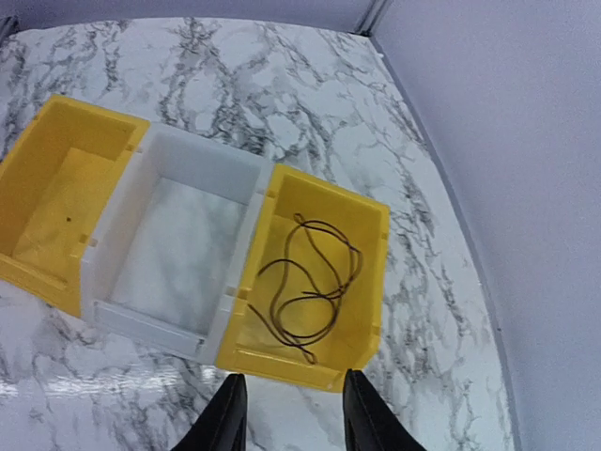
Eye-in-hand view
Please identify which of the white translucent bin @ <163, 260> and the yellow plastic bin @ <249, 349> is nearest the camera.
the yellow plastic bin
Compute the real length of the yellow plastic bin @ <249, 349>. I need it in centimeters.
approx. 17.9 centimeters
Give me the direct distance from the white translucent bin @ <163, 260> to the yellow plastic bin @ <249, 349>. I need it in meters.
approx. 0.122 meters
